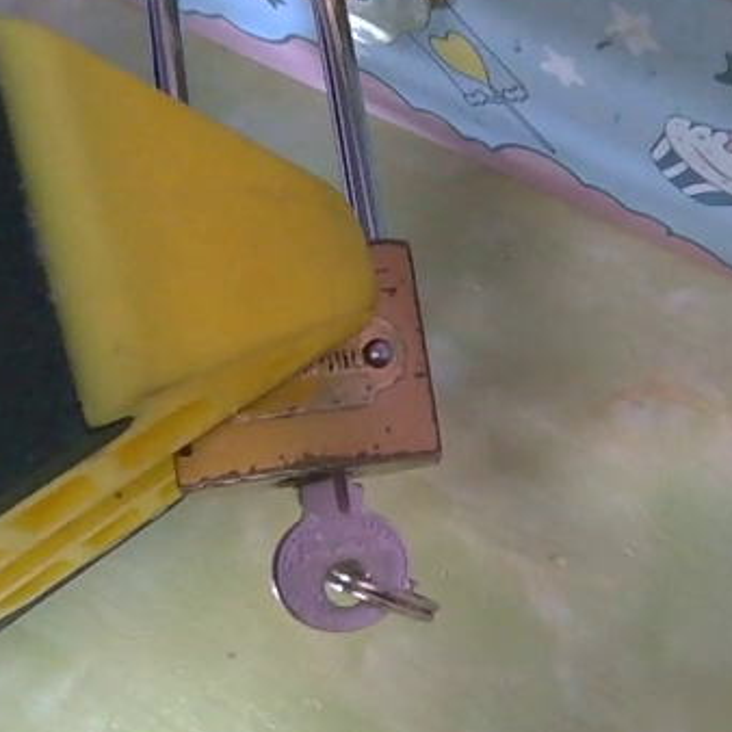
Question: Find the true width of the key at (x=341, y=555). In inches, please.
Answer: I'd say 0.6 inches.

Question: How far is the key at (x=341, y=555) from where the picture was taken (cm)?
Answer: Approximately 10.0 centimetres.

